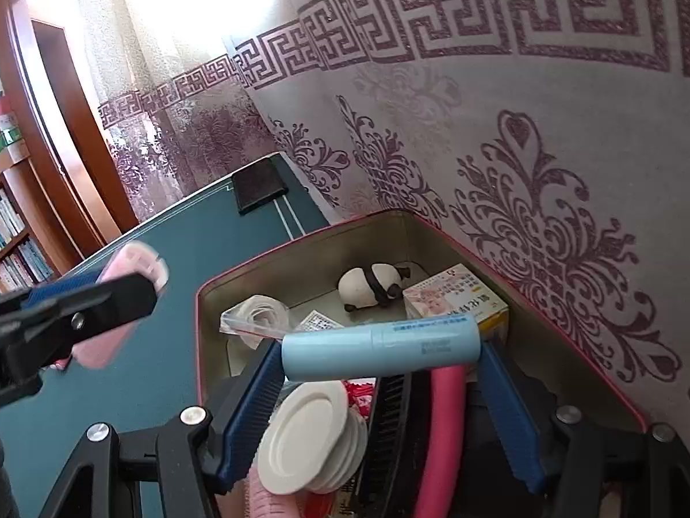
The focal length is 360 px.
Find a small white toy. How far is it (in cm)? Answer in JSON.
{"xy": [372, 285], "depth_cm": 26.1}
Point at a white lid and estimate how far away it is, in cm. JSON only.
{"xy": [299, 440], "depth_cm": 15.1}
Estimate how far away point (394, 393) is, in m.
0.164
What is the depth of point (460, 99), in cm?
12.9
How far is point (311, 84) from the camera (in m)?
0.288
